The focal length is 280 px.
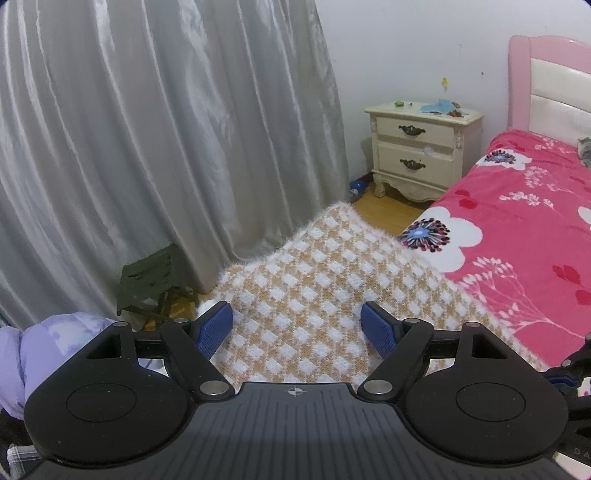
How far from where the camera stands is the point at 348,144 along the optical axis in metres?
1.422

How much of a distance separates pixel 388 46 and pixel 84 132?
1.451 meters

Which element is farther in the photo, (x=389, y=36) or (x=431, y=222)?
(x=389, y=36)

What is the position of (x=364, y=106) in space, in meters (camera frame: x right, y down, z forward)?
(0.359, -0.716, 1.319)

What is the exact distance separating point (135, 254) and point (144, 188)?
27.7 centimetres

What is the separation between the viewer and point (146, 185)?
849mm

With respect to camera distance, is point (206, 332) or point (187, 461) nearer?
point (187, 461)

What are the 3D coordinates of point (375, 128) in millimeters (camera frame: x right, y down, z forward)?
(401, -574, 1287)

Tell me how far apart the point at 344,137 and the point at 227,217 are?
2.513 feet

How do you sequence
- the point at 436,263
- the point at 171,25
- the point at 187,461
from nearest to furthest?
the point at 187,461
the point at 436,263
the point at 171,25

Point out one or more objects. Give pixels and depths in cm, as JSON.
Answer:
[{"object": "nightstand", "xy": [422, 147], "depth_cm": 113.0}]

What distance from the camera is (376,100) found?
1300 mm

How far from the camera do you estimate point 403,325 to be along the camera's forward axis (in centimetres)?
9.4

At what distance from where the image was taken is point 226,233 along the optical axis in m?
1.114

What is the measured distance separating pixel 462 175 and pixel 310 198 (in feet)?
2.333

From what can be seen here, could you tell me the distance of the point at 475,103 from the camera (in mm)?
1088

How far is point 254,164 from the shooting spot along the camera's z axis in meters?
1.085

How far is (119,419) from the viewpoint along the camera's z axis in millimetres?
42
